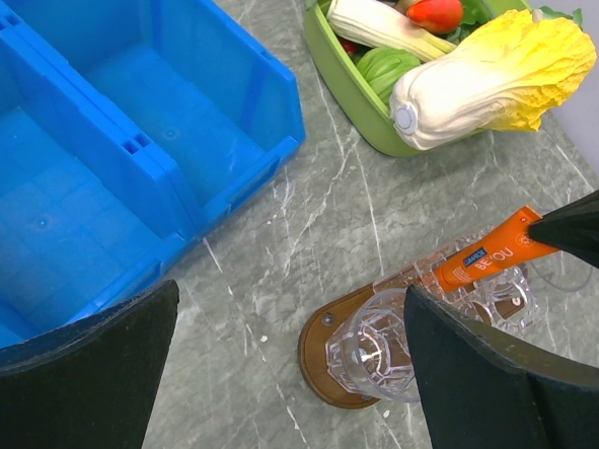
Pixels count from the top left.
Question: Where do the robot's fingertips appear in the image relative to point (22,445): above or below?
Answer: The robot's fingertips appear above point (22,445) in the image.

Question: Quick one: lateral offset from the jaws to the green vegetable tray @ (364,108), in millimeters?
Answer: From here, 68 millimeters right.

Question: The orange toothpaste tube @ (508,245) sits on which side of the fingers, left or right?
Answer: Easy: right.

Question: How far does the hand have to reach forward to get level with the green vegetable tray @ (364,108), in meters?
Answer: Approximately 0.328 meters.

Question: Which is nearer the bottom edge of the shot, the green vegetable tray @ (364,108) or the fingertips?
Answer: The fingertips are nearer the bottom of the shot than the green vegetable tray @ (364,108).

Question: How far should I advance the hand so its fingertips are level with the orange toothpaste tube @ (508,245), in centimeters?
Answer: About 12.4 centimeters.

